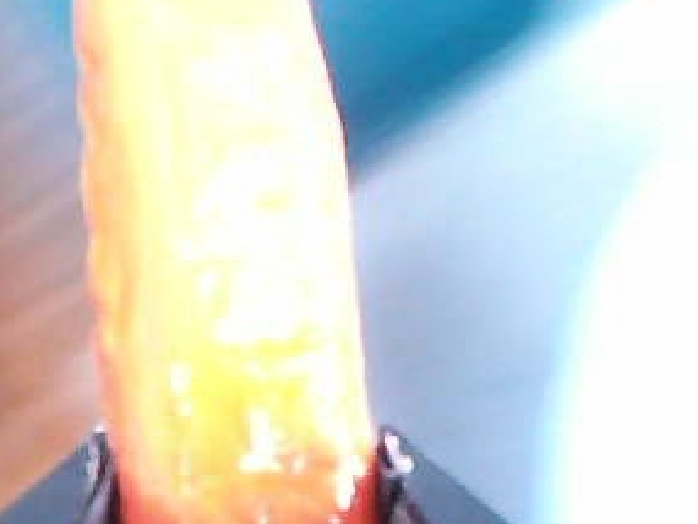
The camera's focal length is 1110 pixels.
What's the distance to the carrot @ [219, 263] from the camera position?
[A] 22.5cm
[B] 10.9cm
B
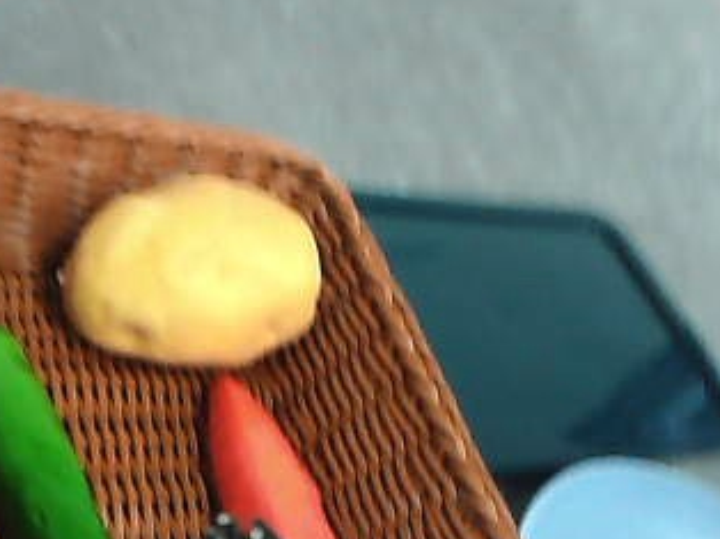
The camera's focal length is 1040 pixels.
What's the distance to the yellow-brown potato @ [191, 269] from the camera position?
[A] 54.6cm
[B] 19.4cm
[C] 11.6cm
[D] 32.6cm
D
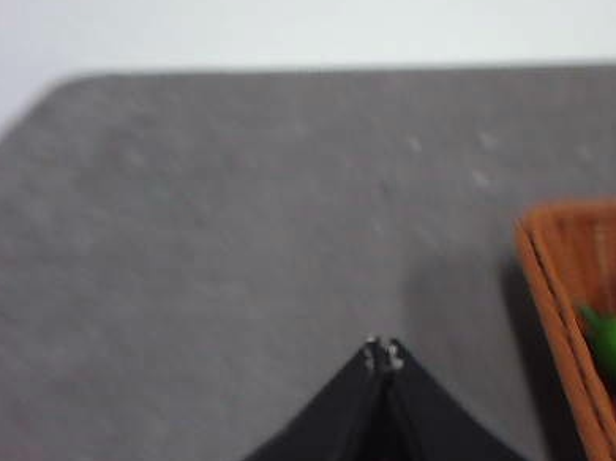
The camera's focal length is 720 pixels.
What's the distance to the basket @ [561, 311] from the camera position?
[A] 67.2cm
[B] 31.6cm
B
